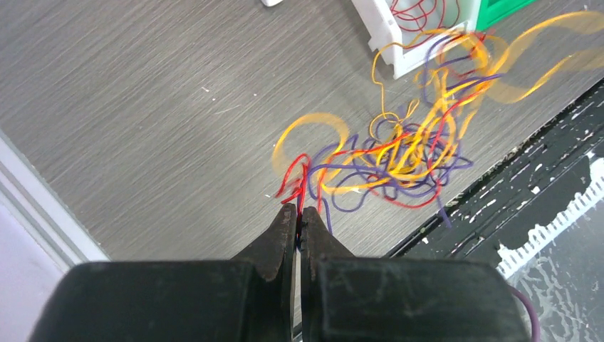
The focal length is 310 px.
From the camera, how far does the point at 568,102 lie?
1.452ft

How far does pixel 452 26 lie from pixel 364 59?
123 mm

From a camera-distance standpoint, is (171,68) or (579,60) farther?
(579,60)

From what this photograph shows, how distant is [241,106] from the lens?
41.9 centimetres

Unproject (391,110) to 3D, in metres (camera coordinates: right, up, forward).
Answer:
(0.125, 0.087, 0.430)

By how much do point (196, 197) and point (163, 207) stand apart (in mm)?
47

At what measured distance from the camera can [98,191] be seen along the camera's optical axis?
16.23 inches

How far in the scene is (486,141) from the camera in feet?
1.438

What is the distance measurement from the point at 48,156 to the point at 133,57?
0.175 m

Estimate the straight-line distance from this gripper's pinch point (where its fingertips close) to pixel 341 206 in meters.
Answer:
0.288

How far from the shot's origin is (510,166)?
44.1 cm

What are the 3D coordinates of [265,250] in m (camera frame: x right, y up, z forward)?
(-0.010, -0.022, 0.088)

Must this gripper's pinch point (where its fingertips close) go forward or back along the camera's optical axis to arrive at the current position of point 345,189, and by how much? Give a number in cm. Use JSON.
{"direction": "forward", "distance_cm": 28.0}

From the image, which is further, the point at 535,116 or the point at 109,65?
the point at 535,116

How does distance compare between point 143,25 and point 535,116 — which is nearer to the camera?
point 143,25

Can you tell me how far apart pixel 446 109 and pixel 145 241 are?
45.6cm

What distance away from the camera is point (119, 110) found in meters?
0.411

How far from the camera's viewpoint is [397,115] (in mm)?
430

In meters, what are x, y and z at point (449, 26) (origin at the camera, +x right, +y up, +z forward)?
(0.200, 0.199, 0.413)

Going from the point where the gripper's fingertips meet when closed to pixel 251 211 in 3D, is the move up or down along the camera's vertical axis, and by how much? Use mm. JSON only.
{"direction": "down", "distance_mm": 35}

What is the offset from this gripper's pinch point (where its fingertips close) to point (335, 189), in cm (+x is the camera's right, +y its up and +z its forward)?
(4.9, -0.6, 27.9)

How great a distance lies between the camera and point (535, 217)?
440 millimetres

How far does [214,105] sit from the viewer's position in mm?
417

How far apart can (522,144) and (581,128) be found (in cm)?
8.5

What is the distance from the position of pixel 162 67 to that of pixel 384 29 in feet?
0.956
